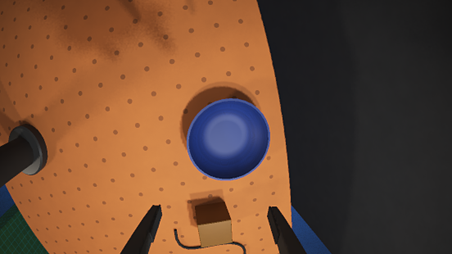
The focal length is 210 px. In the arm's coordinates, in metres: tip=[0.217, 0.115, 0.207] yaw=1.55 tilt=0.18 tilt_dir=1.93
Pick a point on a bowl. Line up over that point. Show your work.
Bowl: at (228, 139)
Spot straight below the gripper: (193, 129)
Gap right in the image ≈ 0.051 m
Gap up in the image ≈ -0.022 m
Image right, in the arm's axes = (cos(yaw), sin(yaw)) = (cos(1.55), sin(1.55)) = (0.021, 1.000)
Image up, in the arm's axes = (-sin(yaw), cos(yaw)) = (-1.000, 0.021)
Move = gap right · image right + gap up · image up = 0.051 · (0.021, 1.000) + (-0.022) · (-1.000, 0.021) = (0.023, 0.051) m
Target = tip + move = (0.217, 0.115) + (0.023, 0.051) = (0.240, 0.166) m
Distance to move = √(0.023² + 0.051²) = 0.056 m
Already lined up (within 0.02 m)? 0.056 ≥ 0.02, so no
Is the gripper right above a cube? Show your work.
Cube: at (214, 224)
Spot straight below the gripper: (193, 129)
Gap right in the image ≈ 0.024 m
Gap up in the image ≈ -0.140 m
Image right, in the arm's axes = (cos(yaw), sin(yaw)) = (cos(1.55), sin(1.55)) = (0.021, 1.000)
Image up, in the arm's axes = (-sin(yaw), cos(yaw)) = (-1.000, 0.021)
Move = gap right · image right + gap up · image up = 0.024 · (0.021, 1.000) + (-0.140) · (-1.000, 0.021) = (0.141, 0.021) m
Target = tip + move = (0.217, 0.115) + (0.141, 0.021) = (0.358, 0.136) m
Distance to move = √(0.141² + 0.021²) = 0.143 m
Lined up (within 0.02 m)? 0.143 ≥ 0.02, so no
